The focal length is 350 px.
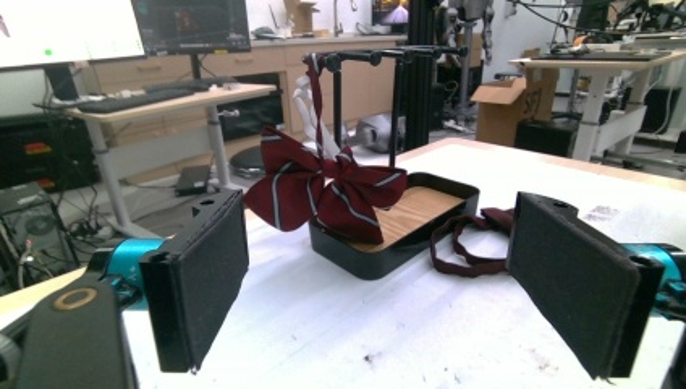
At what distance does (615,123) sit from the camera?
1.899 metres

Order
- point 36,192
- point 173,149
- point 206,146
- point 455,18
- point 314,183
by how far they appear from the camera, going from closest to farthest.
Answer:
point 314,183
point 36,192
point 173,149
point 206,146
point 455,18

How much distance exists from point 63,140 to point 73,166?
0.171 metres

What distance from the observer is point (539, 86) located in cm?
218.1

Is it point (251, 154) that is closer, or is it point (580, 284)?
point (580, 284)

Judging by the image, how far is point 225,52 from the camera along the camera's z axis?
1780mm

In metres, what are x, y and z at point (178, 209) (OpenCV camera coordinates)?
(-0.922, 0.086, 1.961)

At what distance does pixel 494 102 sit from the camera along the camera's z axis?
2096 mm

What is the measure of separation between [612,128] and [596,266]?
2.328m

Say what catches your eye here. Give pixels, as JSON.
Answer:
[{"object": "striped tie", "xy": [324, 190]}]

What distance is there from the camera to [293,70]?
2793 mm

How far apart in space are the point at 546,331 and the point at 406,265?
124 millimetres

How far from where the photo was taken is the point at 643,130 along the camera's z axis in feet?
8.297

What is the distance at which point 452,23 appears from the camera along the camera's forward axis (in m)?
3.274

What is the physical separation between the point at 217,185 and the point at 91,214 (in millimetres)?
658

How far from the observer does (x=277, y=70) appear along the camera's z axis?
2.704 metres

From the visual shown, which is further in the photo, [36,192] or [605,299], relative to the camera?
[36,192]

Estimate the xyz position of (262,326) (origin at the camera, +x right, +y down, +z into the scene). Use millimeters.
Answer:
(-63, 103, 273)
